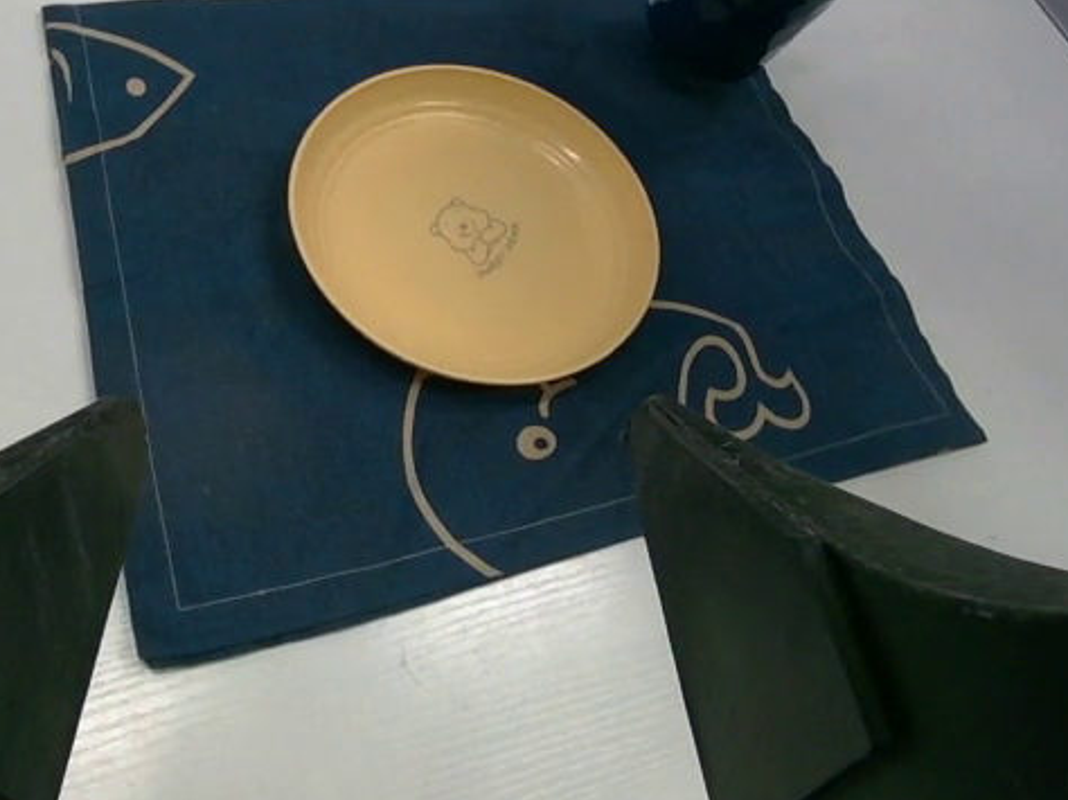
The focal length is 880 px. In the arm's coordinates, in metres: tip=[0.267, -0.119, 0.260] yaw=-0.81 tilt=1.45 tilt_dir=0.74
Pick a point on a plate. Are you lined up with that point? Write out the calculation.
Plate: at (472, 221)
Going straight down, the gripper lands at: (281, 670)
Gap right in the picture ≈ 0.084 m
Gap up in the picture ≈ 0.232 m
Picture right, in the arm's axes = (cos(yaw), sin(yaw)) = (cos(-0.81), sin(-0.81)) = (0.689, -0.724)
Picture up, in the arm's axes = (-sin(yaw), cos(yaw)) = (0.724, 0.689)
Move = gap right × picture right + gap up × picture up = 0.084 × (0.689, -0.724) + 0.232 × (0.724, 0.689) = (0.226, 0.099) m
New position = tip + move = (0.267, -0.119) + (0.226, 0.099) = (0.493, -0.020) m
Distance to move = √(0.226² + 0.099²) = 0.247 m
Lined up (within 0.02 m)? 0.247 ≥ 0.02, so no
